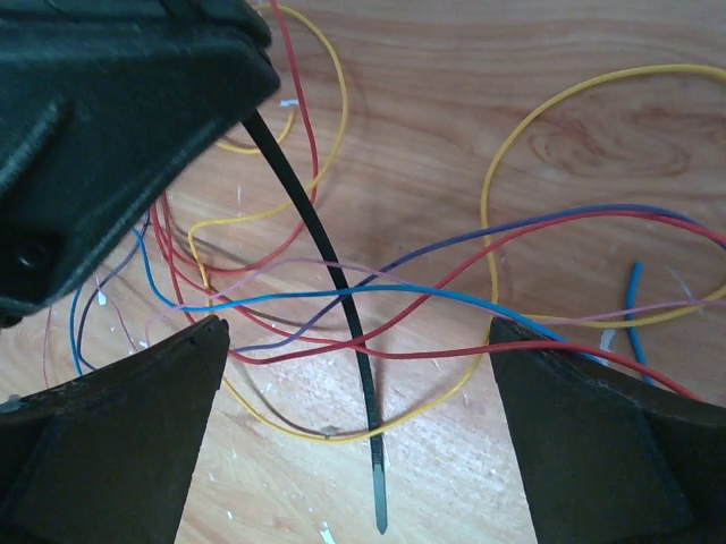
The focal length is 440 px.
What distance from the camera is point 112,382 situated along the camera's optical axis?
9.0 cm

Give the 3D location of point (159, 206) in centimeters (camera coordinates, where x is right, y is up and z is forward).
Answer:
(-10.2, 3.2, 22.4)

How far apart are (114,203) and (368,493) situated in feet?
0.520

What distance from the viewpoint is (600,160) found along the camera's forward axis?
140 millimetres

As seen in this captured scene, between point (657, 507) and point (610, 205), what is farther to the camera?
point (610, 205)

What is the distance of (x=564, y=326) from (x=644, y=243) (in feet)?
0.120

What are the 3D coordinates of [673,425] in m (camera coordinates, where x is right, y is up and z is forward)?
(0.046, -0.023, 0.064)

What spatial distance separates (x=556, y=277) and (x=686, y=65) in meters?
0.072

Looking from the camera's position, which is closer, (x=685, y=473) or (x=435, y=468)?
(x=685, y=473)

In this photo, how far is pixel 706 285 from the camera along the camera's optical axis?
13.3cm

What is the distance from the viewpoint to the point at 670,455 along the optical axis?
6.4 centimetres

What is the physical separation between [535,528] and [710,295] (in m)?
0.087

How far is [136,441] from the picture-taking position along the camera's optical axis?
92 millimetres

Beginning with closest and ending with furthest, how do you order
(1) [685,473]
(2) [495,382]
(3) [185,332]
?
(1) [685,473] < (3) [185,332] < (2) [495,382]

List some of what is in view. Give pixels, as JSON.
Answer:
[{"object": "wires", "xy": [545, 223]}, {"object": "zip tie", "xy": [340, 283]}]

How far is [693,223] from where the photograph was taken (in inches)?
5.20

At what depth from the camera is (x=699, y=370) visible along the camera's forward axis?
136 millimetres

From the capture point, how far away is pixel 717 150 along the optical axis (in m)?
0.128
